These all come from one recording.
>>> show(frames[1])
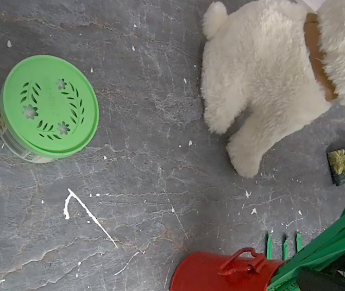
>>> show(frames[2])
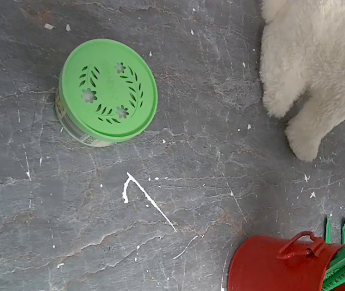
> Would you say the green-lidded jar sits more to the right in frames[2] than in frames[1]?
yes
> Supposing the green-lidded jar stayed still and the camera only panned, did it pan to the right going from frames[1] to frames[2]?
no
